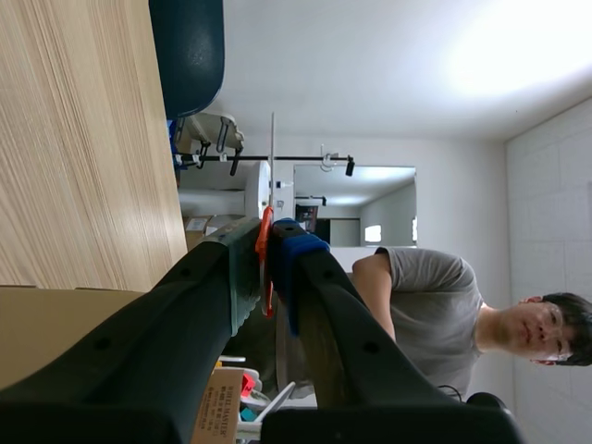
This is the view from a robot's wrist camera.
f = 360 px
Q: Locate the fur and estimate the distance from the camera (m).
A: Fur not visible
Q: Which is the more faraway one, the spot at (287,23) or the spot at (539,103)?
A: spot at (539,103)
